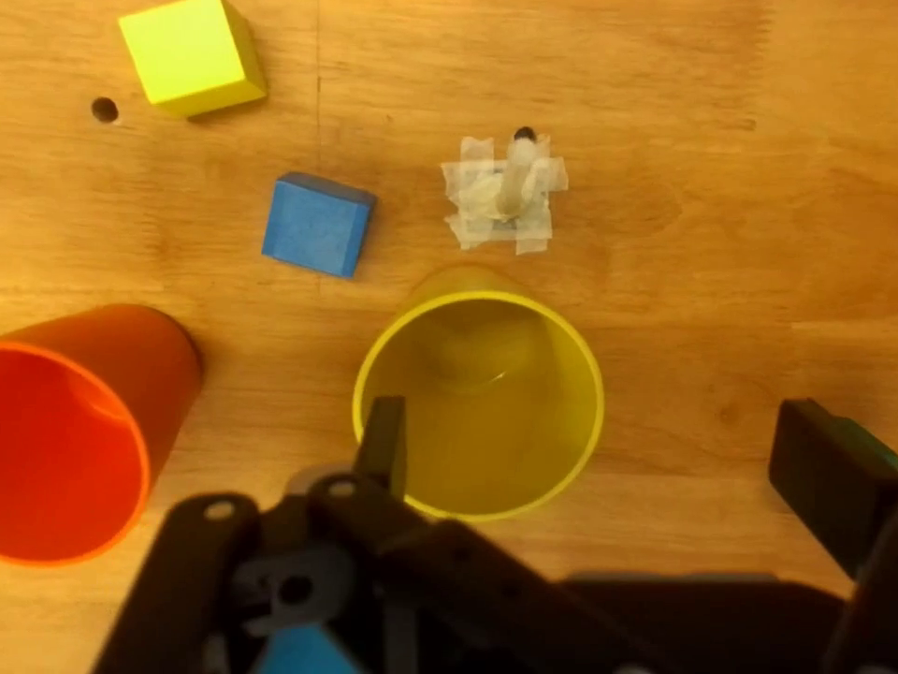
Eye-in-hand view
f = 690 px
Determine whether the blue block at <320, 212> is narrower than 20 mm. Answer: Nope
Is it the blue block at <320, 212> or the yellow cup at <486, 361> that's farther from the camera? Answer: yellow cup
